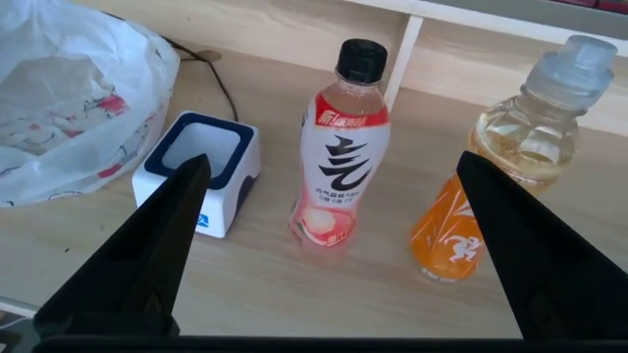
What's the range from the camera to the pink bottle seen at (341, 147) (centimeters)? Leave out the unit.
21.4

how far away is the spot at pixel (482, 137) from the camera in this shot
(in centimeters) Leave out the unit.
23.2

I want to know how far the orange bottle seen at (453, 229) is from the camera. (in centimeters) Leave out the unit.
27.9

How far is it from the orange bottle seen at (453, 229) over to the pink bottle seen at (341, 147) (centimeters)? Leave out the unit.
13.8

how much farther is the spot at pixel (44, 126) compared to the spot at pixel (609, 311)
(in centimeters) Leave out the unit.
35.4

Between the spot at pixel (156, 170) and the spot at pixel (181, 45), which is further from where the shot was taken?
spot at pixel (181, 45)

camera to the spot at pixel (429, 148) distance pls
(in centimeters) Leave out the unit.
48.1

